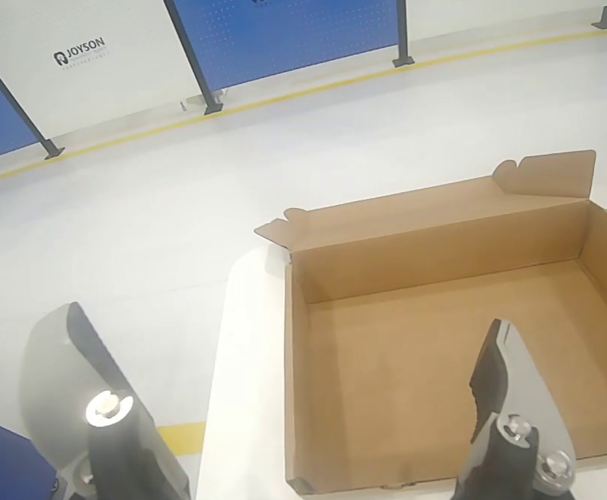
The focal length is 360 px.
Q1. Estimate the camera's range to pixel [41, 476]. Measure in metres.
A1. 0.935 m from the camera.

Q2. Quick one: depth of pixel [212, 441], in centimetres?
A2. Pixel [212, 441] sits about 31.6 cm away.

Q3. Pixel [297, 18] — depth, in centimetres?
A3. 266.1 cm.

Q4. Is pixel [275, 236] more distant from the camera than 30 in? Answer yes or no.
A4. No

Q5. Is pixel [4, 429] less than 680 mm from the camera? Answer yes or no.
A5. No

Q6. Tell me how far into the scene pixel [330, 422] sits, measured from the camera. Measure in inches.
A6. About 12.0 in.

